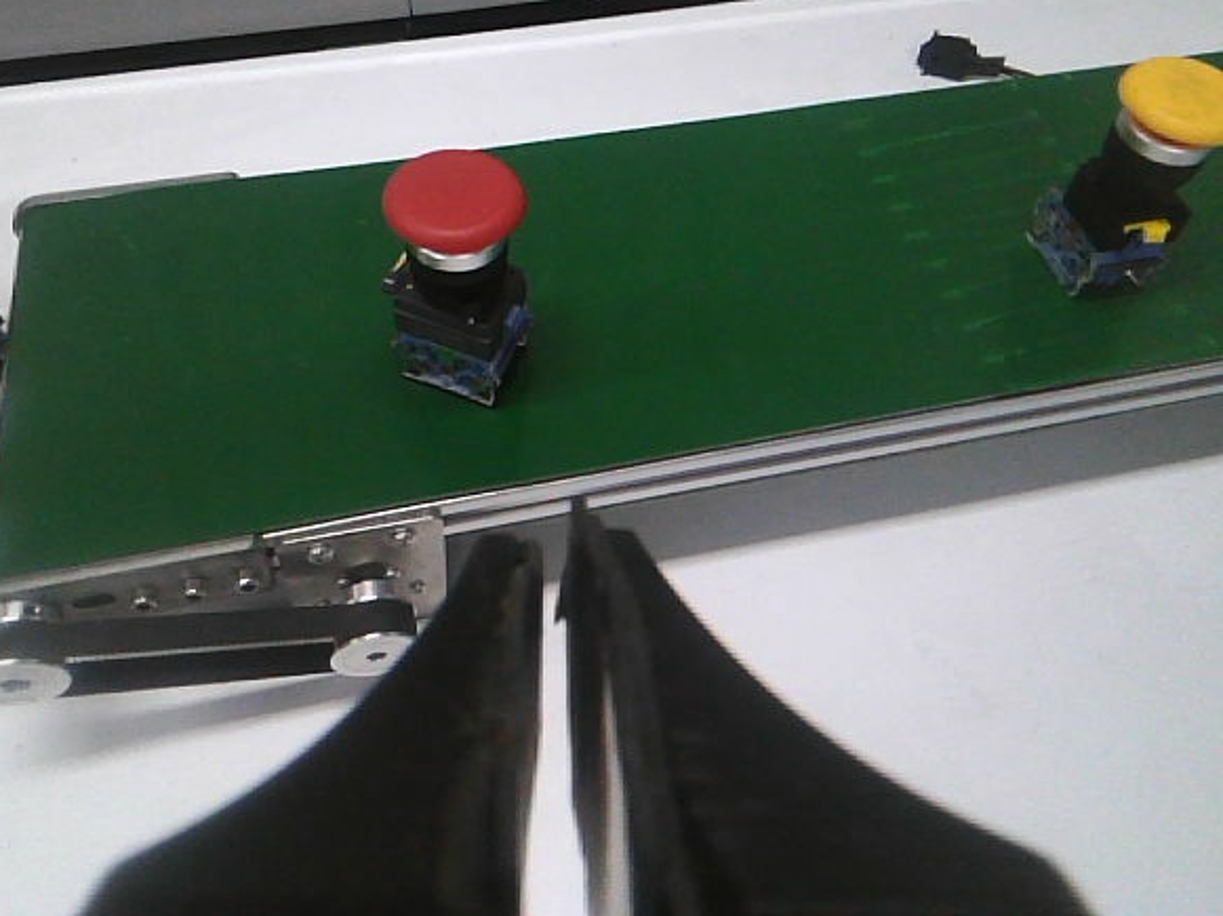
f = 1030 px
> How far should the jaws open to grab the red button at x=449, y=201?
About 4 centimetres
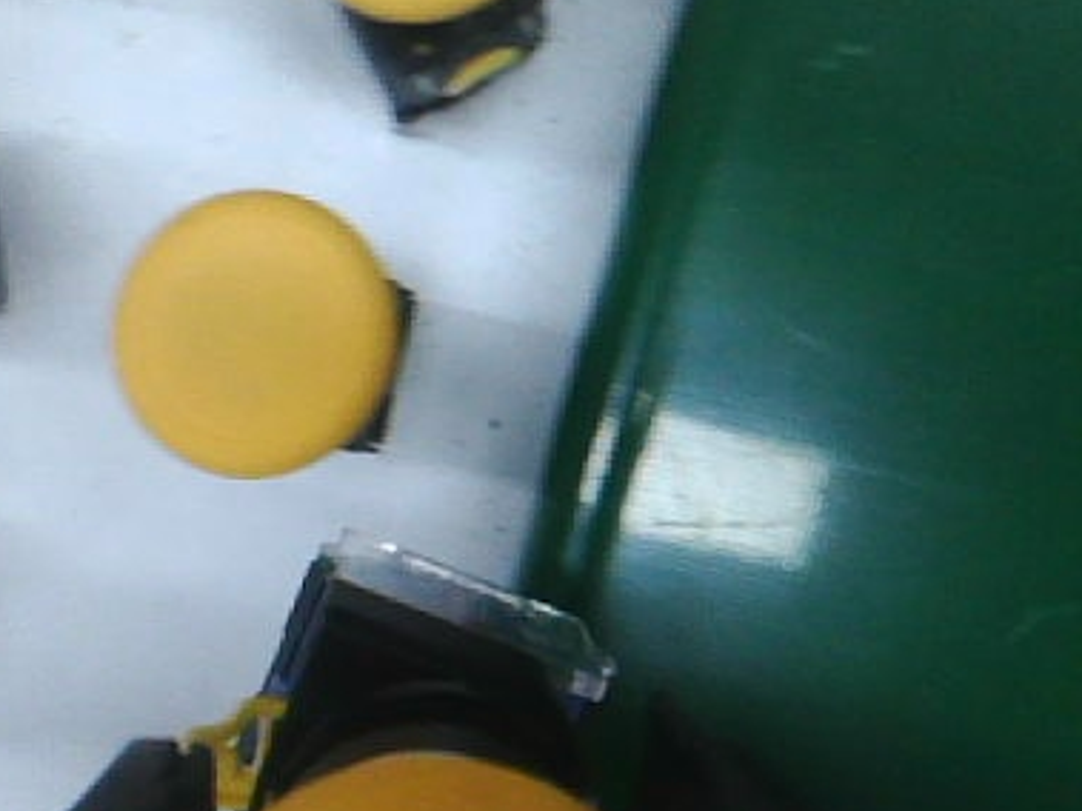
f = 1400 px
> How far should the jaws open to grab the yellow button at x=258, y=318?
About 4 centimetres
